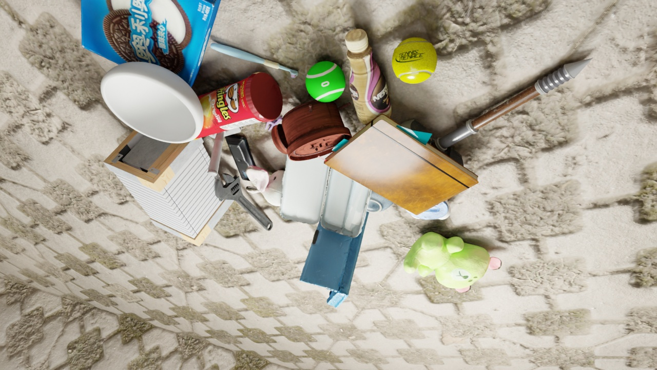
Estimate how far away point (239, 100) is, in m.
0.832
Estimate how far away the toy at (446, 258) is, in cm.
111.5
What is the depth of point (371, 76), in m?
0.718
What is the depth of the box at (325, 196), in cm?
97.7
